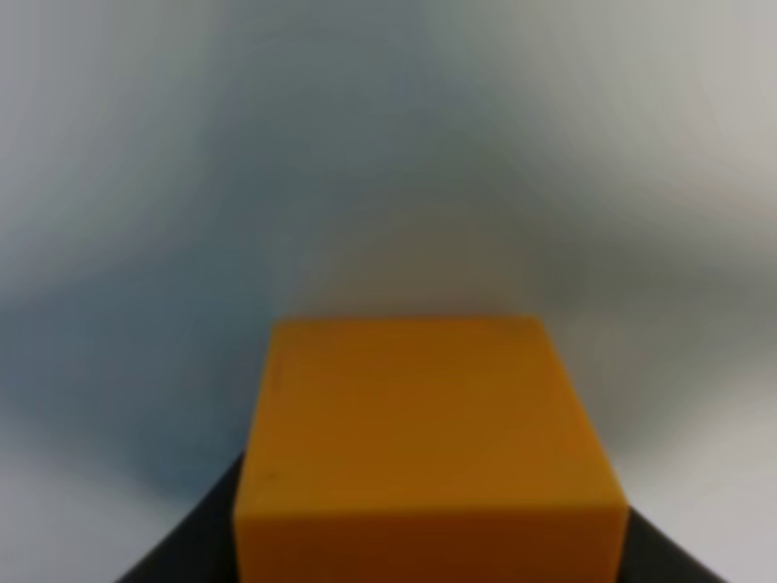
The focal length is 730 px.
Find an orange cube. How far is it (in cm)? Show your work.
Location: (425, 451)
Edge pixels: (248, 450), (602, 450)
Apparent span = 602 − 248 = 354 px
Physical span ≈ 4.0 cm
Depth = focal length × physical span ÷ apparent span = 730 × 4.0 ÷ 354 = 8.2 cm
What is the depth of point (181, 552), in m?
0.078
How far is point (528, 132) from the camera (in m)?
0.099
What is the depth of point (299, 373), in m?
0.096
